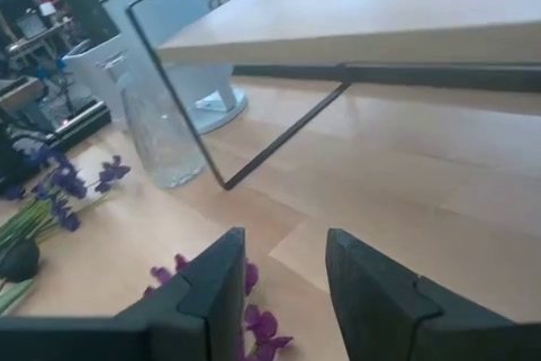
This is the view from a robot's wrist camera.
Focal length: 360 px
[request] How far must I push the gripper forward so the fingertips line up with the pinker flowers at 255,324?
[reply] 2.7 in
[request] Which direction and how far sideways to align the fingertips with the pinker flowers at 255,324?
[reply] 0.3 in to the left
